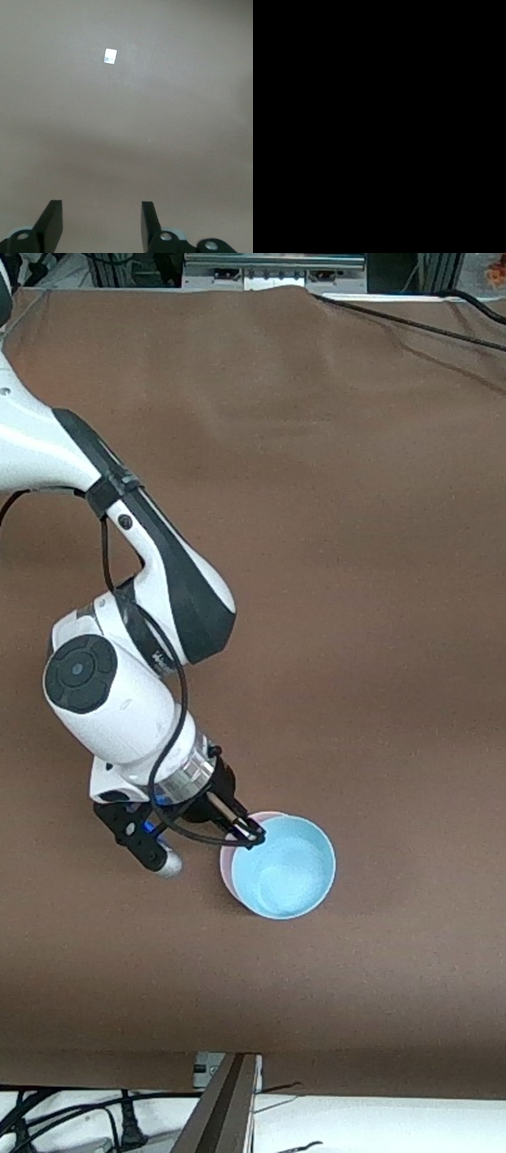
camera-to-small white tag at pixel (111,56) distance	54.4 cm
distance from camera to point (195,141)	58.8 cm
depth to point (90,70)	54.9 cm
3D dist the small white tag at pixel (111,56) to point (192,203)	40.0 cm
